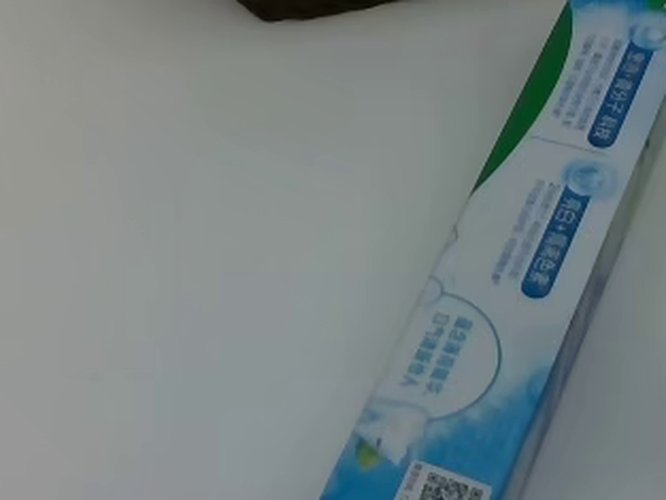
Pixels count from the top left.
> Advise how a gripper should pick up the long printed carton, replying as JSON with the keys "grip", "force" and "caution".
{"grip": "pinch across the narrow width near the middle", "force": "light", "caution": "avoid crushing the thin cardboard"}
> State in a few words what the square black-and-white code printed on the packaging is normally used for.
Scanning with a phone for information
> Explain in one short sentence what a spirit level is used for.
A spirit level shows whether a surface is perfectly horizontal or vertical.
> How distant is the spot at [469, 67] from the spot at [315, 269]? [inches] Digits only.
4.2
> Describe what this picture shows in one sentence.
A long blue, white and green box with Chinese text and a QR code lies diagonally on a pale surface, with part of a dark object at the top edge.
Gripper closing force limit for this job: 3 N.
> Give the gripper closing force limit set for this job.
3 N
